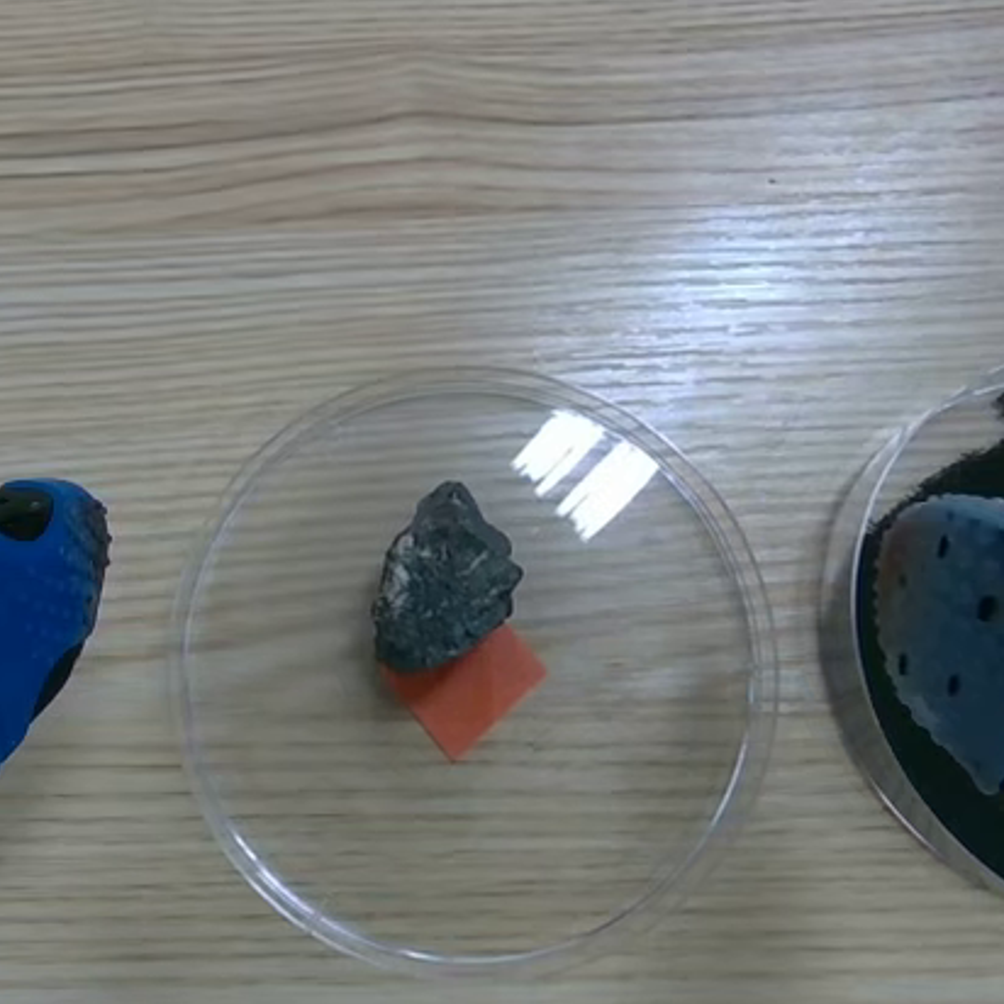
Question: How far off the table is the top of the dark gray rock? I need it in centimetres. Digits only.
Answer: 1.8

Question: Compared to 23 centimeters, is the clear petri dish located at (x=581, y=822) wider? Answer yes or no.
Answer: no

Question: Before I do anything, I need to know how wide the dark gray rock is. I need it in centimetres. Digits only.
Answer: 2.4

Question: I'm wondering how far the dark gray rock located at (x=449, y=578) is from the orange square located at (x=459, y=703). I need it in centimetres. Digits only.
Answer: 2.5

